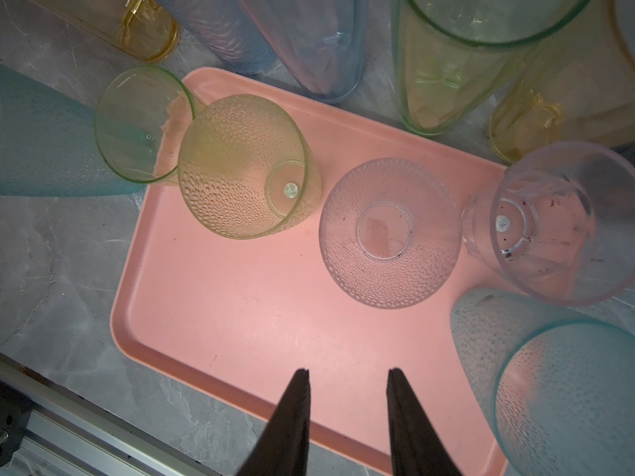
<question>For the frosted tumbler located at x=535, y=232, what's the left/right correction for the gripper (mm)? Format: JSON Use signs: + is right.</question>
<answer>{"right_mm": 154}</answer>
